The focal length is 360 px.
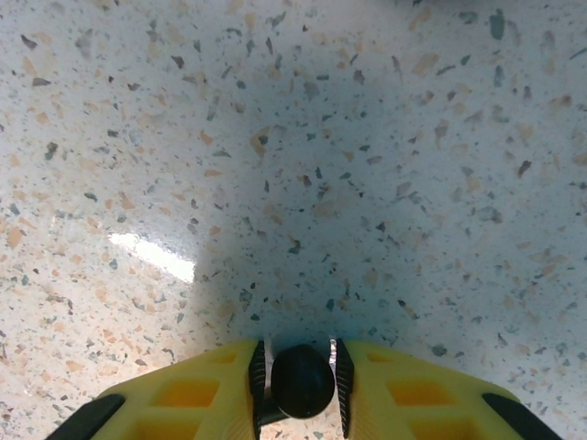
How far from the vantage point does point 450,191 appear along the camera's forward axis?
79mm

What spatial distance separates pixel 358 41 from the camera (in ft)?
0.233

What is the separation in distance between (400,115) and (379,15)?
2.0 cm

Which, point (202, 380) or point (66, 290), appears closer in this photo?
point (202, 380)

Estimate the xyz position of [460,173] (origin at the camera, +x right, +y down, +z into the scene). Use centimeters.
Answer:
(3.6, -1.1, 7.8)

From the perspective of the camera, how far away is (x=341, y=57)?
0.236ft

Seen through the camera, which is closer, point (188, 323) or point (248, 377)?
point (248, 377)

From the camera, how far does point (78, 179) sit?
8.1cm

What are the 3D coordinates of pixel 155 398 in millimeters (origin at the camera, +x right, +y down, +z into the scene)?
(-24, 31, 63)

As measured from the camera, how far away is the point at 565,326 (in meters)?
0.088

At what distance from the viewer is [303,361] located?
0.285 feet

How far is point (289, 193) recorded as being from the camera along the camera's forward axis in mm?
81

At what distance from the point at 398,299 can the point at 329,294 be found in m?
0.017

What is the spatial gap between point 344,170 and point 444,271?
1.34 inches

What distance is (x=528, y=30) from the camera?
0.069m

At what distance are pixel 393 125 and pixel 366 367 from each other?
5.0 centimetres

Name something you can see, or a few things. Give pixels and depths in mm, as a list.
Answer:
- small round black earbud [304, 385]: 86 mm
